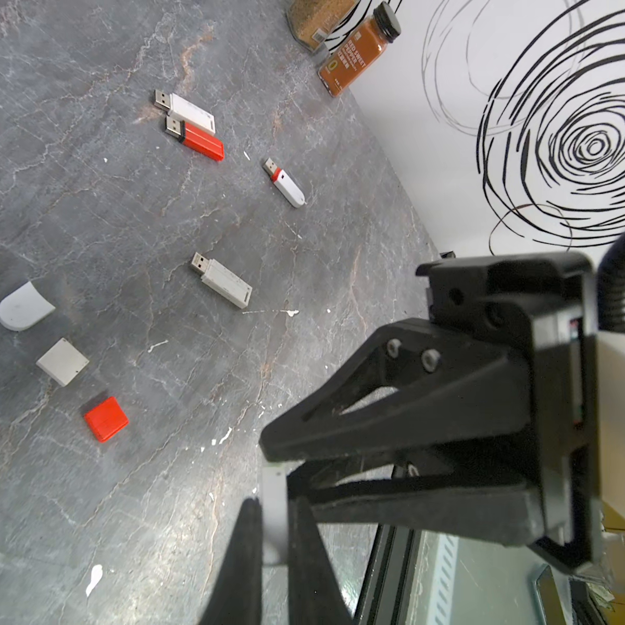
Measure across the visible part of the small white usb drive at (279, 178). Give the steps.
Real span ≈ 5.6 cm
Opposite edges: (265, 161), (302, 205)
Span in pixels = sqrt((302 - 265)^2 + (205 - 161)^2) = 57 px
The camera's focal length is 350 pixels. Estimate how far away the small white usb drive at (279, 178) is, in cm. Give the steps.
Distance from the camera = focal length * real span / span in pixels = 350 * 5.6 / 57 = 34.4 cm
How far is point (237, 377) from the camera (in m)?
0.260
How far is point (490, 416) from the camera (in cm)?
10.1
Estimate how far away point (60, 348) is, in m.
0.181
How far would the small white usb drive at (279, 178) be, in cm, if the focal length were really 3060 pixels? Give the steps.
Distance from the camera = focal length * real span / span in pixels = 3060 * 5.6 / 57 = 300.6 cm
